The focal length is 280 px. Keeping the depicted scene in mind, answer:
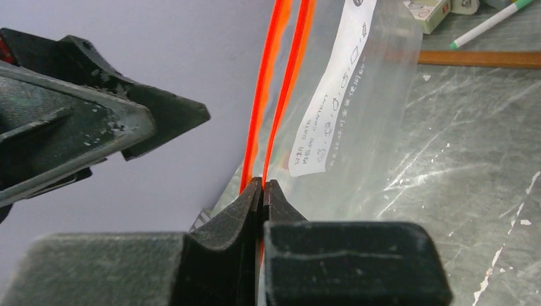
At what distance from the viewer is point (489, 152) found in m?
0.359

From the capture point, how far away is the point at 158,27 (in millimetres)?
505

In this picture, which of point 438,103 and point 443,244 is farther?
point 438,103

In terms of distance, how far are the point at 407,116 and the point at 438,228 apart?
0.185 m

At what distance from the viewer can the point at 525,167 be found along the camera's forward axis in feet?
1.079

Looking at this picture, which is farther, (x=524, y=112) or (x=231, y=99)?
(x=231, y=99)

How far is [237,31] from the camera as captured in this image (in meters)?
0.601

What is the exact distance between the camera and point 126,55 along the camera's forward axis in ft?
1.591

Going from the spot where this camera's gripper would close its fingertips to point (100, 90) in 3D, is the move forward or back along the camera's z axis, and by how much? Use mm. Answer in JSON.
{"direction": "forward", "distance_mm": 44}

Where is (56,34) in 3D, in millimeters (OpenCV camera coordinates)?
(-336, -180, 419)

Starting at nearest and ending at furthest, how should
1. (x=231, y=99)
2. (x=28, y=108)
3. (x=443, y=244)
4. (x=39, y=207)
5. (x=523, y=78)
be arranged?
(x=28, y=108) → (x=443, y=244) → (x=523, y=78) → (x=39, y=207) → (x=231, y=99)

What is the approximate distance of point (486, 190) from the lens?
34.2cm

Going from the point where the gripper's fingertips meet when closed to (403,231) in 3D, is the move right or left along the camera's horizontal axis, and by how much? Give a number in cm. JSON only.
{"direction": "right", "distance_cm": 2.2}

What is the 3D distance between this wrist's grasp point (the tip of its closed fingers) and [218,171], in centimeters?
53.5

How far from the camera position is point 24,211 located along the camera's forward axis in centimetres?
45.3

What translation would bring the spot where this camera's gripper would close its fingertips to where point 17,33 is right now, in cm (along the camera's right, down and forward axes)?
(-15.5, -9.3, 2.2)

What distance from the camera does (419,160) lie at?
410 mm

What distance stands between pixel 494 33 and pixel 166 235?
55.6 cm

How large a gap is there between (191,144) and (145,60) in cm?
18.9

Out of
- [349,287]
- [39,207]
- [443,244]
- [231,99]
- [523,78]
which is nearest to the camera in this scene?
[349,287]

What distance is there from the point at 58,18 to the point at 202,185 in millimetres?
401

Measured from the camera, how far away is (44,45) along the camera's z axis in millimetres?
186

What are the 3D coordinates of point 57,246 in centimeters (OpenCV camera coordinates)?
(-2.6, 1.1, 3.3)

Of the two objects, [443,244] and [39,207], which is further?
[39,207]

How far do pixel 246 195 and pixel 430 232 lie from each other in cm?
33.7

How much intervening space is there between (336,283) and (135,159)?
0.585 m

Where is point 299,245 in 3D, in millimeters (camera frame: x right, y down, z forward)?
(3, 11, 32)
